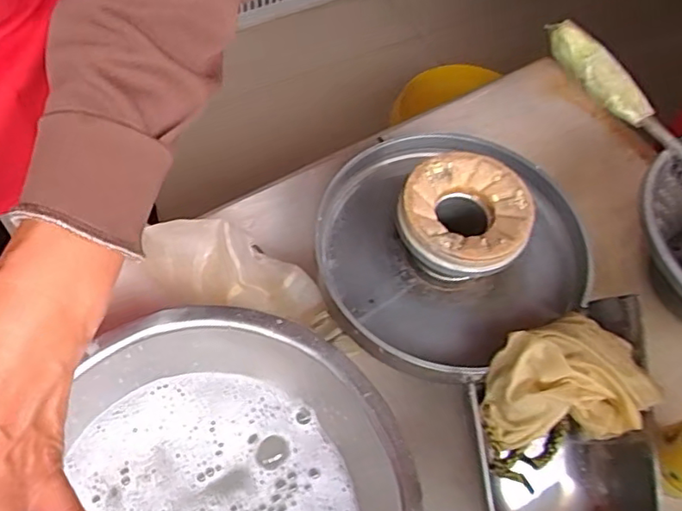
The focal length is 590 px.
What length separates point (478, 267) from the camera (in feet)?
1.536

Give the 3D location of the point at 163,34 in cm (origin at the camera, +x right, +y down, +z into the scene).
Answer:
(-9.0, -11.1, 28.8)

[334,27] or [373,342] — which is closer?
[373,342]

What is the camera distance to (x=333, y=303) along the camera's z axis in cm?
50.8

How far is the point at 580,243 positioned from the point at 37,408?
471 millimetres

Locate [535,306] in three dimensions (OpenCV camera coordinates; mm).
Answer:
(176, 46, 548)

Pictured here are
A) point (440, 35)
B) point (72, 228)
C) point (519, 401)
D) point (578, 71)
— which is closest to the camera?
point (72, 228)

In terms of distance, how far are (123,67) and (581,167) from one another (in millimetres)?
568

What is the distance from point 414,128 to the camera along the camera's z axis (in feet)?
2.785

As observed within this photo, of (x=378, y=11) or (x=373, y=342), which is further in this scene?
(x=378, y=11)

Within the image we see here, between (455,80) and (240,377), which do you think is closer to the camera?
(240,377)

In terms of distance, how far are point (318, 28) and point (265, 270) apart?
5.276ft

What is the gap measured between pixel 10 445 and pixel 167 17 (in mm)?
215

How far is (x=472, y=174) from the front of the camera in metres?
0.510

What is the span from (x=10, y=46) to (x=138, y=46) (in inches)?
9.67

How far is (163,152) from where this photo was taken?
0.964 feet

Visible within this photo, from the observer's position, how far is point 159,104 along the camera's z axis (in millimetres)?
292

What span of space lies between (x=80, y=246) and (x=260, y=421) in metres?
0.286

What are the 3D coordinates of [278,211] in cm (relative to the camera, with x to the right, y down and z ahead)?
(-6.9, -4.9, 64.6)

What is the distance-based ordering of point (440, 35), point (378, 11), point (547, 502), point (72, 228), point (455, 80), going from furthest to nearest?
1. point (378, 11)
2. point (440, 35)
3. point (455, 80)
4. point (547, 502)
5. point (72, 228)

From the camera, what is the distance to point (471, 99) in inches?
32.49

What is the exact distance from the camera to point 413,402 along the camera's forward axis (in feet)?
1.791

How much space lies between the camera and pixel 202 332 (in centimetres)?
48.3
